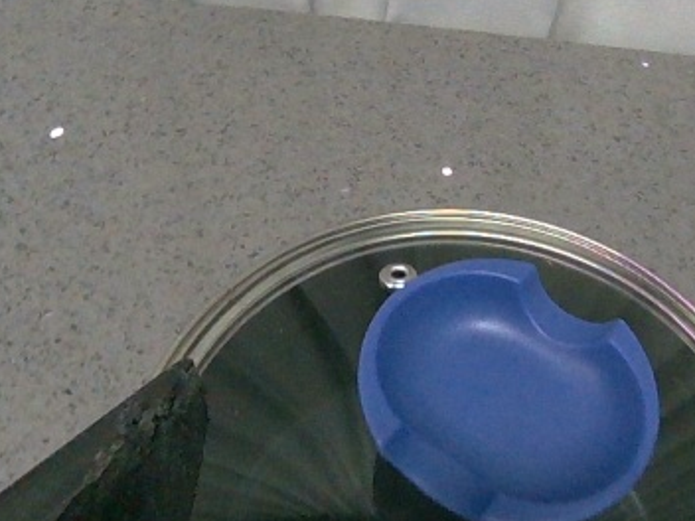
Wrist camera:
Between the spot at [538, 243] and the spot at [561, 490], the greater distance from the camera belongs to the spot at [538, 243].
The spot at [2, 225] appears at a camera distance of 35.3cm.
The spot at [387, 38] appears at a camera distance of 45.2cm.
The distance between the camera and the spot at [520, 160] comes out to 39.1cm.
